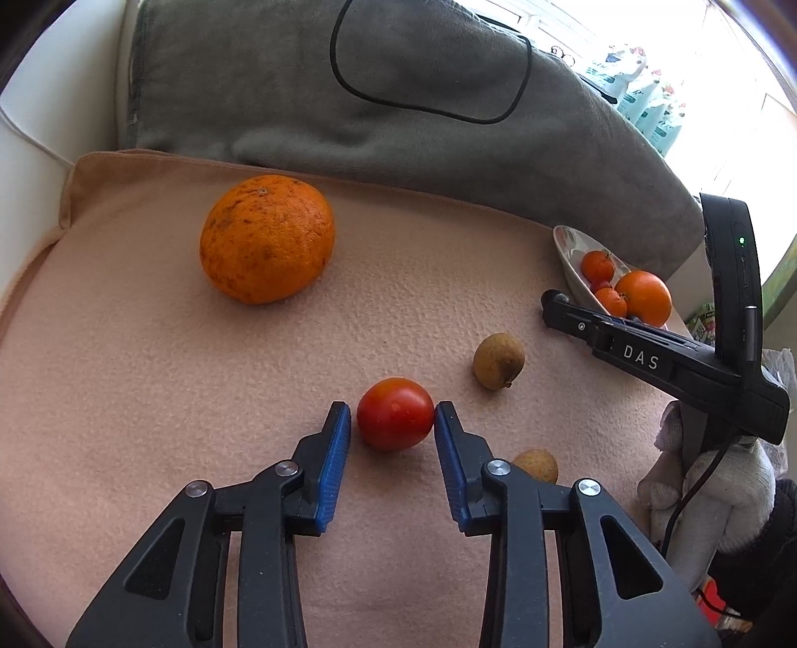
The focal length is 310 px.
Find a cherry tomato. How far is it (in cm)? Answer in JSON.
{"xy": [397, 410], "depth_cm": 10.7}
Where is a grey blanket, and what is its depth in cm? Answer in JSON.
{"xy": [422, 97], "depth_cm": 18.8}
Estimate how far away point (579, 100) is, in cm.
18.3
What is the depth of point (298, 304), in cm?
15.5
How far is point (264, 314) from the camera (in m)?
0.144
